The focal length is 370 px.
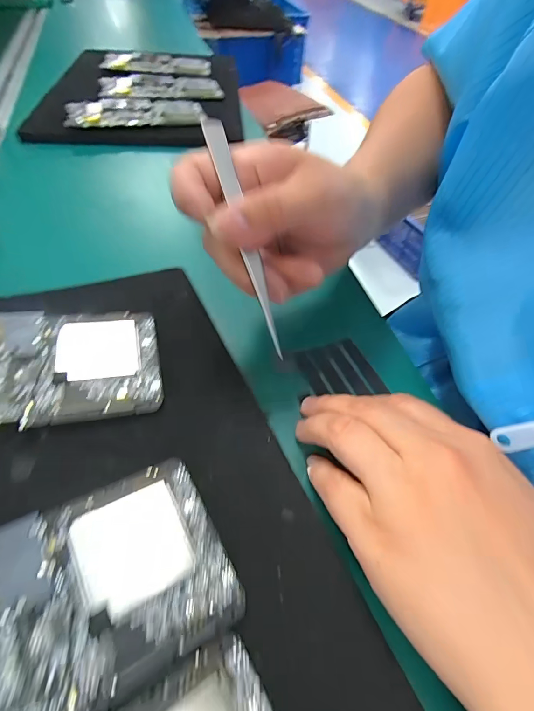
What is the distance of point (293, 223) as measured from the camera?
18.1cm

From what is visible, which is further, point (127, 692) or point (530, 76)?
point (530, 76)

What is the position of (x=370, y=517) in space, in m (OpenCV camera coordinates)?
(0.041, 0.064, 0.144)

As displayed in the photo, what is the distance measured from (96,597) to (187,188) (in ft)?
0.575

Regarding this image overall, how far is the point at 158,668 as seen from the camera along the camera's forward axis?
0.130m

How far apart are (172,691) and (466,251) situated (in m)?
0.257

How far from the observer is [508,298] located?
0.630 feet

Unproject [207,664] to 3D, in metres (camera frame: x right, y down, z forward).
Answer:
(-0.022, 0.113, 0.133)

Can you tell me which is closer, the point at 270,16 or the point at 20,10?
the point at 20,10

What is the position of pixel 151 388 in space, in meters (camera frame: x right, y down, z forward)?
(-0.065, 0.018, 0.205)

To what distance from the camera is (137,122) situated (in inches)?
16.36

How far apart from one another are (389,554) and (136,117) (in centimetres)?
48.4

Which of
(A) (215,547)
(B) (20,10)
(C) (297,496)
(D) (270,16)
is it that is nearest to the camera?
(A) (215,547)

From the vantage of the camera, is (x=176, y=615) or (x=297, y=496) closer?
(x=176, y=615)

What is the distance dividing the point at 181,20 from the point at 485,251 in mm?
1185

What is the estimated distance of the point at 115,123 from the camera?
1.327ft

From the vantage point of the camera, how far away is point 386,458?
148mm

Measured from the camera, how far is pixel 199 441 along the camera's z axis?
0.647 feet

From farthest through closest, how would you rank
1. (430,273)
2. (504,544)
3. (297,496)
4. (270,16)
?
1. (270,16)
2. (430,273)
3. (297,496)
4. (504,544)

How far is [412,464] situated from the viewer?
5.63 inches

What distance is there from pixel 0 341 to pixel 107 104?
36.2 centimetres

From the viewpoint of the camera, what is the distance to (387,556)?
0.441 ft

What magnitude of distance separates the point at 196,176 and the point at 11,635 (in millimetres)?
198
